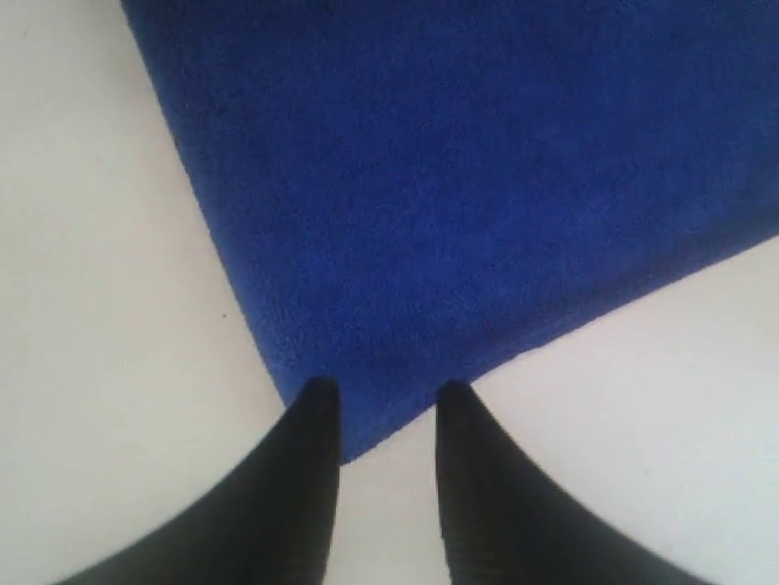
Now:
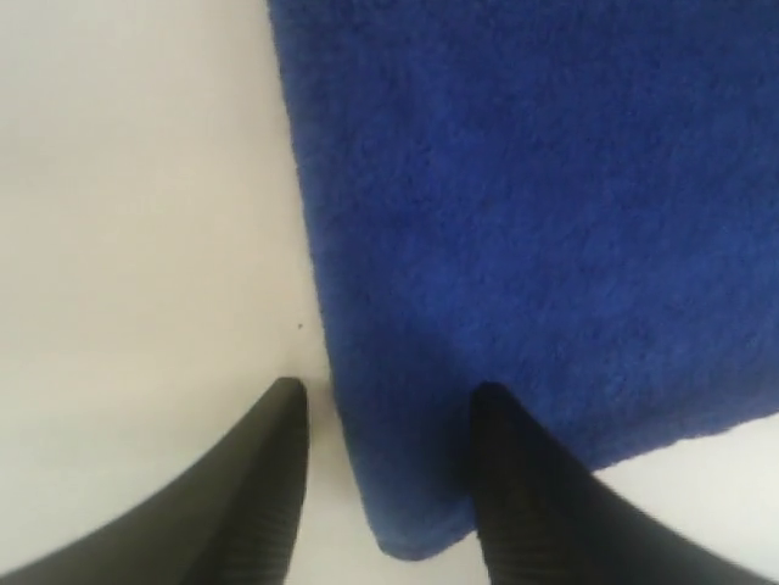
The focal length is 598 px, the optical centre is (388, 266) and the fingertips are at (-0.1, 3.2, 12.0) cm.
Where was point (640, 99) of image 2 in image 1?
[429, 126]
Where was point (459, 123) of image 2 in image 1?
[306, 161]
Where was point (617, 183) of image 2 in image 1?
[427, 184]
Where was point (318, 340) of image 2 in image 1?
[240, 321]
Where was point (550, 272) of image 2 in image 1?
[394, 251]
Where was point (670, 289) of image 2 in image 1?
[481, 250]
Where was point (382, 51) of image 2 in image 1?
[240, 123]
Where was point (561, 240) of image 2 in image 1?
[396, 228]
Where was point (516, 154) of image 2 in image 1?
[350, 175]
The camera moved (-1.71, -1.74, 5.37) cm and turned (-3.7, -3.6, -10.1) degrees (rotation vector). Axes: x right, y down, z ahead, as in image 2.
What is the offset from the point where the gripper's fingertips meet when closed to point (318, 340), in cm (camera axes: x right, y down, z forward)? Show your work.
Match in image 1: (240, 321)
Lens distortion: small
Without the rotation = (240, 321) rotated by (3.7, 3.6, 10.1) degrees = (276, 259)
Disparity in y = 259 − 340 = -81 px
Pixels from centre = 259 − 266 = -7 px
Depth = (focal length × move down − pixels from centre × move ahead) / disparity = (598 × (-1.74) − (-7) × 5.37) / (-81) = (-1040.52 − (-37.59)) / (-81) = -1002.93 / (-81) = 12.4 cm
Right of the camera = (x − centre x) × depth / focal length = (318 − 388) × 12.4 / 598 = -1.5 cm
Down from the camera = (y − centre y) × depth / focal length = (340 − 266) × 12.4 / 598 = 1.5 cm
Offset = (right, down, depth) − fingertips = (-1.5, 1.5, 12.4) − (-0.1, 3.2, 12.0) = (-1.4, -1.7, 0.4) cm
Is that point where the fingertips would close? maybe
